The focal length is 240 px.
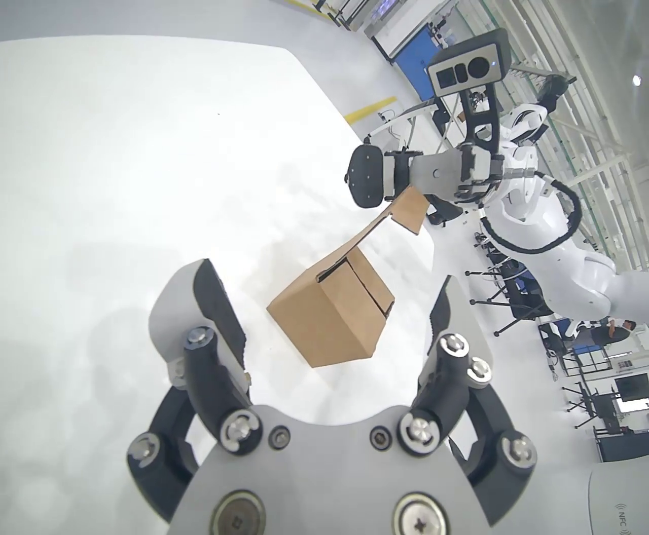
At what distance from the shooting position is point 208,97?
29.9 centimetres

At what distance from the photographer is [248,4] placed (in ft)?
6.205

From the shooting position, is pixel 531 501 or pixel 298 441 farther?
pixel 531 501

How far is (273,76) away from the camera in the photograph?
1.400ft

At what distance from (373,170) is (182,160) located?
19.4 centimetres

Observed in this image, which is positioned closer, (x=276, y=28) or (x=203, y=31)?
(x=203, y=31)

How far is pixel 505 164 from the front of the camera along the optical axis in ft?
0.866

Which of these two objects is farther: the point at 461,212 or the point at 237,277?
the point at 461,212

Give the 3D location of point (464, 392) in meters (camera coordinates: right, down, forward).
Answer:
(0.040, 0.038, 0.072)

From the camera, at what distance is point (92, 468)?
12.0cm

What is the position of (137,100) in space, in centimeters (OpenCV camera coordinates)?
(-19.6, -16.8, 22.8)

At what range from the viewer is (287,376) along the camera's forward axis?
0.228 metres

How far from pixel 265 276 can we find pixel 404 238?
37.6 centimetres

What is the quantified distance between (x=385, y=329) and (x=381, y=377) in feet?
0.238

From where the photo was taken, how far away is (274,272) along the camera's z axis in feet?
0.878

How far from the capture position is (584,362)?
13.244 ft

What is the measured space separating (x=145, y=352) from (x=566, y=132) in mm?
6702
